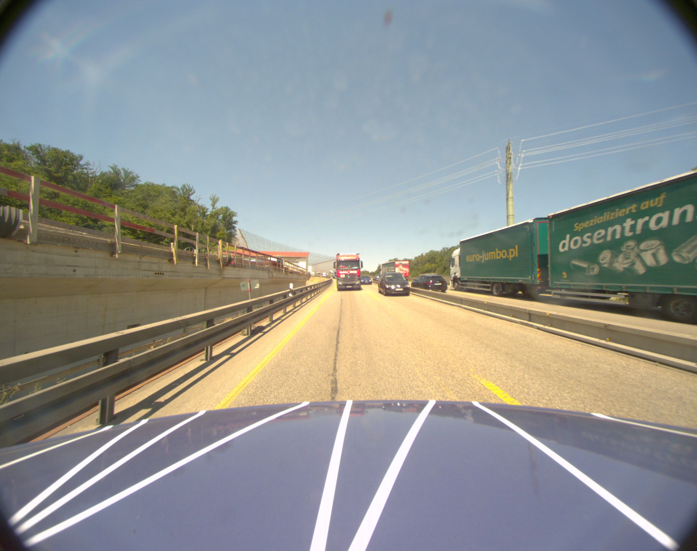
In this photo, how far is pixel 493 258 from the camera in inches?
588

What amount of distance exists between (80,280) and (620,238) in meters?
16.5

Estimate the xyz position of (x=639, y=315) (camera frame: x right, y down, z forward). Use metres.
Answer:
(10.10, 1.31, 8.53)

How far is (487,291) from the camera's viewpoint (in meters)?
15.7

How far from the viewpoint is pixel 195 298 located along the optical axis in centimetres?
1404

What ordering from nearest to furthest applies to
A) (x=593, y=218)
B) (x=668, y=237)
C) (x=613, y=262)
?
(x=668, y=237)
(x=613, y=262)
(x=593, y=218)

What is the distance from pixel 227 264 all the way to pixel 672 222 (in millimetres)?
18268

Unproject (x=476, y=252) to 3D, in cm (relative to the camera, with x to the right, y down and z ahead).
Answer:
(876, -179, 1690)

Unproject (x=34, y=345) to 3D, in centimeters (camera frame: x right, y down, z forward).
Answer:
(-867, 184, 672)

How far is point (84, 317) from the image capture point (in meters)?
8.02

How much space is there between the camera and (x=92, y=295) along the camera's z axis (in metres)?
8.05

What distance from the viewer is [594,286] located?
349 inches

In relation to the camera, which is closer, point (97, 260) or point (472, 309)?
point (97, 260)

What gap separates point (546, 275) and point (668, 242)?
14.4 feet

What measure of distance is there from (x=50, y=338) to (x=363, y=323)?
30.5 ft

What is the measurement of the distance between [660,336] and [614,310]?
15.0 ft

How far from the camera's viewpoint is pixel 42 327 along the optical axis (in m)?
6.90

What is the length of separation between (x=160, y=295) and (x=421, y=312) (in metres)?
11.9

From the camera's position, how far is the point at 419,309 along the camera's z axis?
11.6 meters

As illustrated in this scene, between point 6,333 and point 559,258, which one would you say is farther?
point 559,258

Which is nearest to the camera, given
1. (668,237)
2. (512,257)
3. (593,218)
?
(668,237)

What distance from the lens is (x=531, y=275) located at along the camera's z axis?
11894 millimetres

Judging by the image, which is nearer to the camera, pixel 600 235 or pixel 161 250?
pixel 600 235
